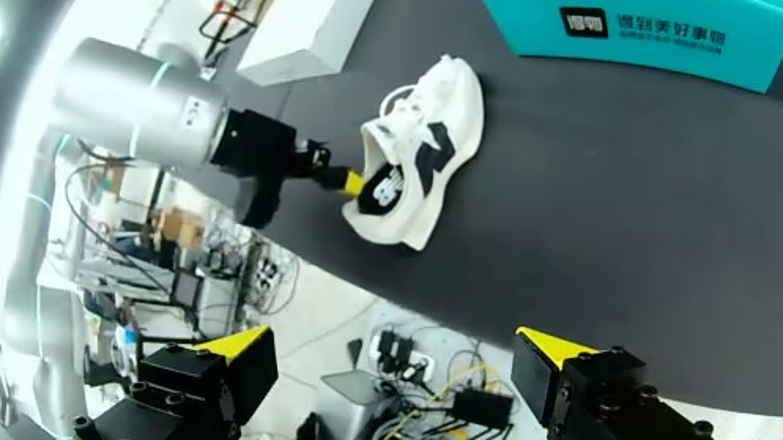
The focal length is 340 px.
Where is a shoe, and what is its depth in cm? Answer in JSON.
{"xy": [423, 136], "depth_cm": 41.4}
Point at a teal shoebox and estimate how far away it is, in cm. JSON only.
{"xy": [648, 37], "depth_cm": 26.9}
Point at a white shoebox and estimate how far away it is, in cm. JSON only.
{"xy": [304, 37], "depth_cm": 63.0}
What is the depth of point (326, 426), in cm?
102.0
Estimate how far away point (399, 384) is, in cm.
112.2
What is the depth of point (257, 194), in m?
0.32
